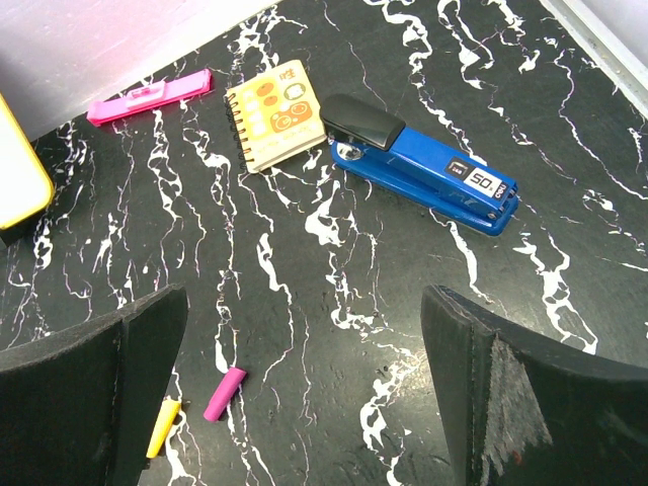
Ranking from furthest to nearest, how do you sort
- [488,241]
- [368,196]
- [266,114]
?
1. [266,114]
2. [368,196]
3. [488,241]

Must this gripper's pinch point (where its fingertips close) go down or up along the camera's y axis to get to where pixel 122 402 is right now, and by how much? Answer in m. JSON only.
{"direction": "down", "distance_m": 0.022}

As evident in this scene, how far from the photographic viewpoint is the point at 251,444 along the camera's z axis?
0.274 meters

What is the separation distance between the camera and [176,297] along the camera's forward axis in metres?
0.138

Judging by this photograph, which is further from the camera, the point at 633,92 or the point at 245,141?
the point at 245,141

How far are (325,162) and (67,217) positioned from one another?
0.973 feet

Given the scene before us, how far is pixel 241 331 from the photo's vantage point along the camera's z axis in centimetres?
30.9

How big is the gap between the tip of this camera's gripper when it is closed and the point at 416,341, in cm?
14.1

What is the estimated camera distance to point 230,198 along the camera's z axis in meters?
0.361

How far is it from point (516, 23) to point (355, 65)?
0.455 ft

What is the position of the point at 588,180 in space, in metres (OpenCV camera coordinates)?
(0.177, -0.044, 0.264)

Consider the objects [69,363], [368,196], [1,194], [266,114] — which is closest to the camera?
[69,363]

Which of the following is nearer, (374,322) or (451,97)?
(374,322)

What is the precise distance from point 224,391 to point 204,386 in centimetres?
2.7

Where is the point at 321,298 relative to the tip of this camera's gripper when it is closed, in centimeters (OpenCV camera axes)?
(0.6, 2.1, 14.8)

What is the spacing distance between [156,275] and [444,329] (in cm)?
30.2

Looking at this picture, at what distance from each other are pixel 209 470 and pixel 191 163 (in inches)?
10.70

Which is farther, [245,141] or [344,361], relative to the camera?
[245,141]

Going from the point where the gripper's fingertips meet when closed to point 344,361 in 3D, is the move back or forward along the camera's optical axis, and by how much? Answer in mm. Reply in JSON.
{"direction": "forward", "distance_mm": 125}

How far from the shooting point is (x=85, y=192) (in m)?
0.434

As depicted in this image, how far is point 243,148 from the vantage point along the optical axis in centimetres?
36.6

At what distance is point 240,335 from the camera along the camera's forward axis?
0.308 metres

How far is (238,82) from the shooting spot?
1.365 feet

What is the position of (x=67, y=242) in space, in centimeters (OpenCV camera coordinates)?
(-27.0, -0.4, 41.4)

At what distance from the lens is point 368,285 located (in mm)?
289

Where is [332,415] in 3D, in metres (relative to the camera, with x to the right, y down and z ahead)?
(0.005, 0.112, 0.264)

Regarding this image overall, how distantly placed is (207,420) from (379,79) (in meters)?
0.316
